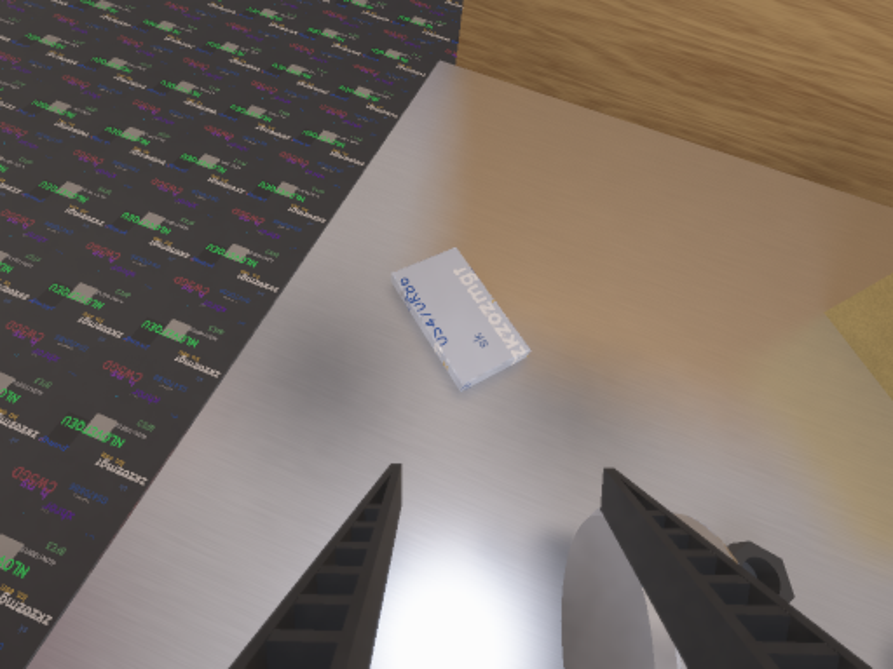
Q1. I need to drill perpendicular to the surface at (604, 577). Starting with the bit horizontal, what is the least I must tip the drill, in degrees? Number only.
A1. 0

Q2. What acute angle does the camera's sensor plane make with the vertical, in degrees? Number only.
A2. 61

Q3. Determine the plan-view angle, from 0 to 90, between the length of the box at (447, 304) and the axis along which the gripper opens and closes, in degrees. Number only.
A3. 58

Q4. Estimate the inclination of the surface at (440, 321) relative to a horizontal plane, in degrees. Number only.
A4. 0

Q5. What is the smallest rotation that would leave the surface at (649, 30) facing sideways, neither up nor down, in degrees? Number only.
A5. 0

